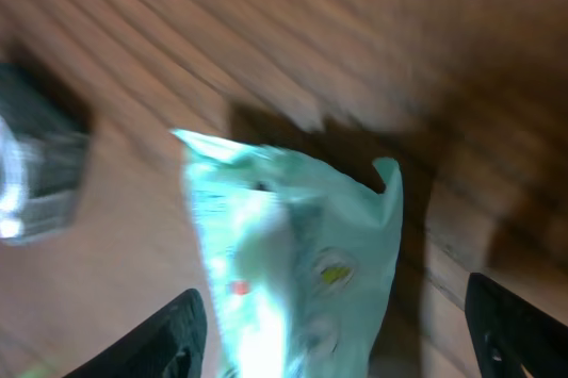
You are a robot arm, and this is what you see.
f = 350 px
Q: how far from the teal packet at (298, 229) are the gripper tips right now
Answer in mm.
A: ~25 mm
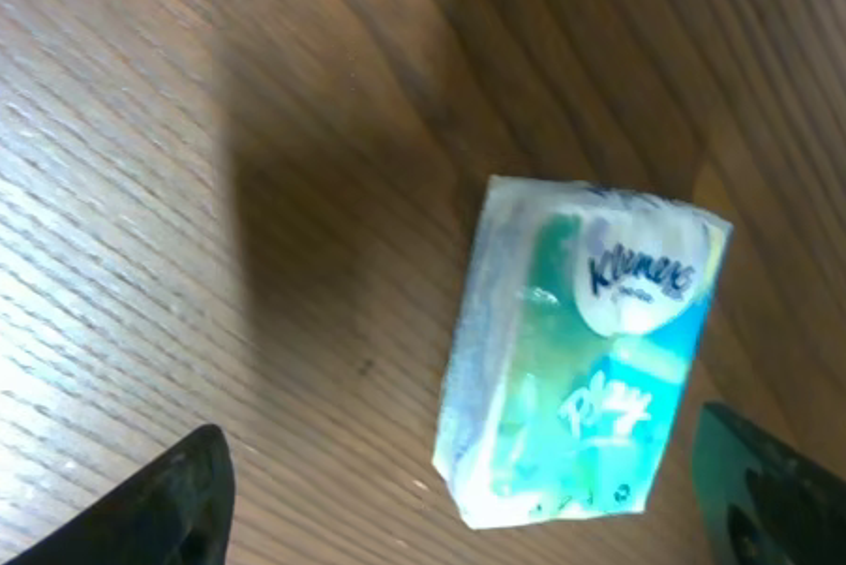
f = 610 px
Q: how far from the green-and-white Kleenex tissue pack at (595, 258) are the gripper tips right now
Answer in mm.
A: ~45 mm
